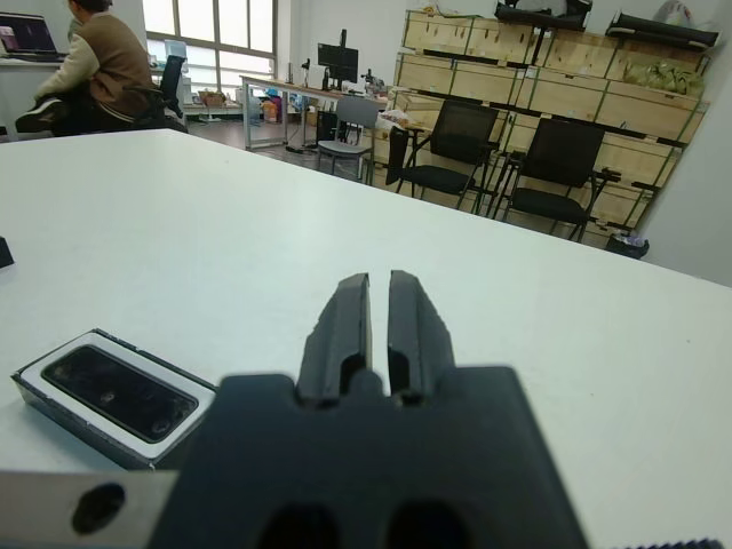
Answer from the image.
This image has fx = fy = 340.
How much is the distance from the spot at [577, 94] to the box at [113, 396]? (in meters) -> The real-world distance between the spot at [577, 94] and the box at [113, 396] is approximately 3.13m.
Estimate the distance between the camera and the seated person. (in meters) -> The seated person is at a depth of 1.82m.
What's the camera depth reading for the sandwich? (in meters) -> I don't see a sandwich.
